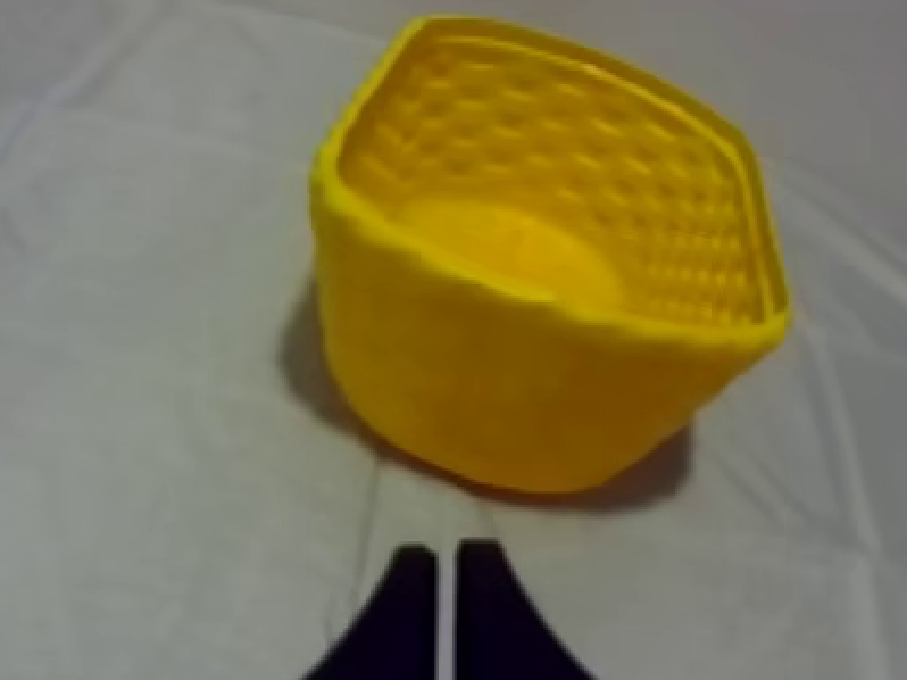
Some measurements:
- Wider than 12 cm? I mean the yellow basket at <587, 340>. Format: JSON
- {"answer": true}
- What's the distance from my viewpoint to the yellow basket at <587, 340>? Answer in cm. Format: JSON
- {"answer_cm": 27.4}
